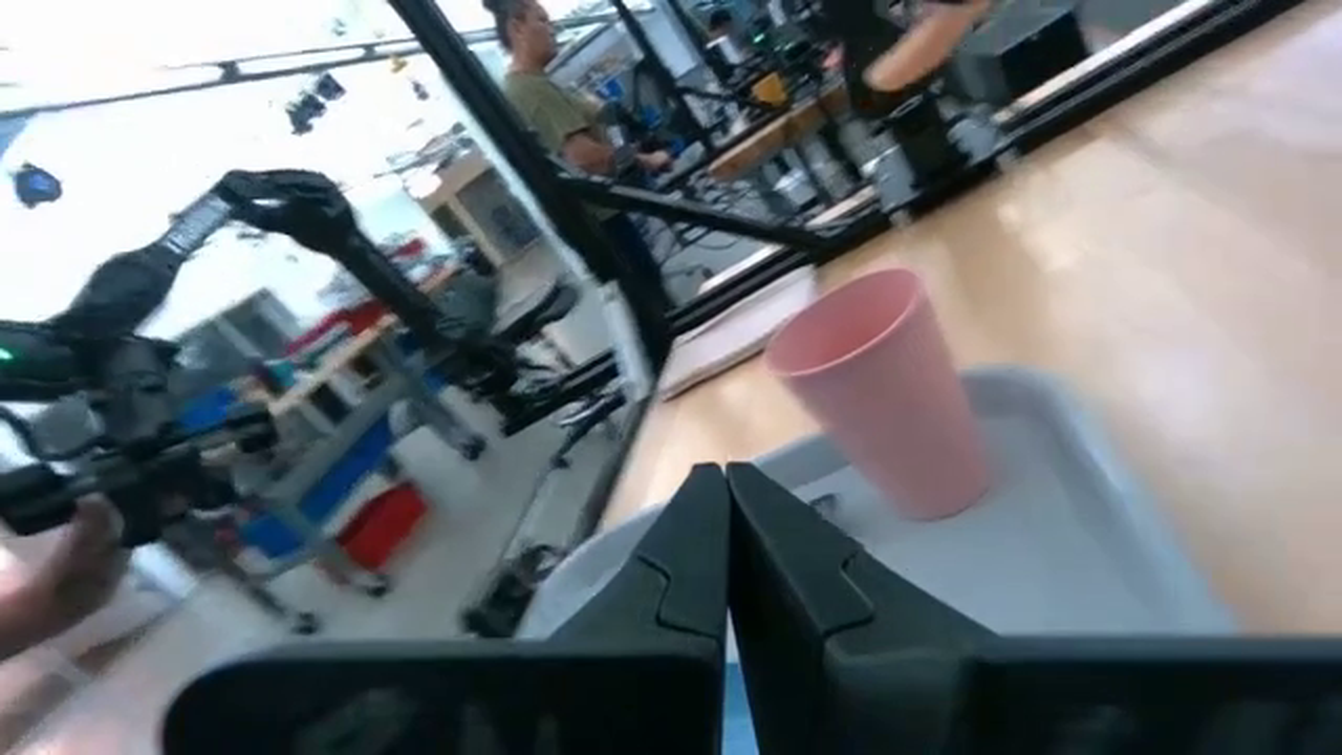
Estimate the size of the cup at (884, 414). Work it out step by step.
Actual size ~ 12.2 cm
Edges: (833, 292), (928, 519)
Apparent size = sqrt((928 - 833)**2 + (519 - 292)**2) = 246 px
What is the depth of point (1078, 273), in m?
0.436
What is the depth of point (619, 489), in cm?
60.5
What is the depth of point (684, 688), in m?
0.034
